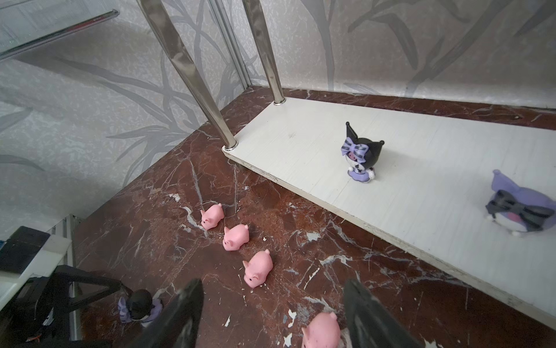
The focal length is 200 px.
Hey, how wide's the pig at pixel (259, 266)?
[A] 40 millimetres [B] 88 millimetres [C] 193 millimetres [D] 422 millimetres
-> A
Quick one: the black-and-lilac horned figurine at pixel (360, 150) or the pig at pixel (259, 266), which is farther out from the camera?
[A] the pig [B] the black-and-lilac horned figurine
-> A
